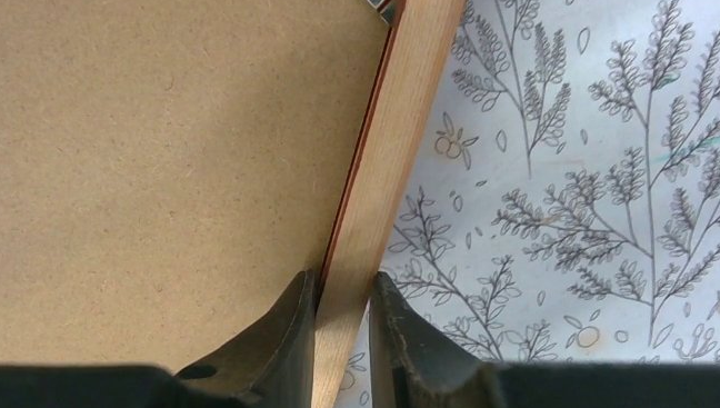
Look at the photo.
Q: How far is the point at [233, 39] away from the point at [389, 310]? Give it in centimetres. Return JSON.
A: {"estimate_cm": 8.2}
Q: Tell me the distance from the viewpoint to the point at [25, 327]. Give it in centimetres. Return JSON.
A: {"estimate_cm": 14.8}
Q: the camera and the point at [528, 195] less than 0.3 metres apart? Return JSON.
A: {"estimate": true}
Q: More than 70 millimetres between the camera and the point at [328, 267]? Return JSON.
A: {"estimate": true}
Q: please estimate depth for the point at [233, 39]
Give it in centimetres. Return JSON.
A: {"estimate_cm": 12.9}
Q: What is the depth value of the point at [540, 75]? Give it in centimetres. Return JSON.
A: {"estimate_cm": 14.8}
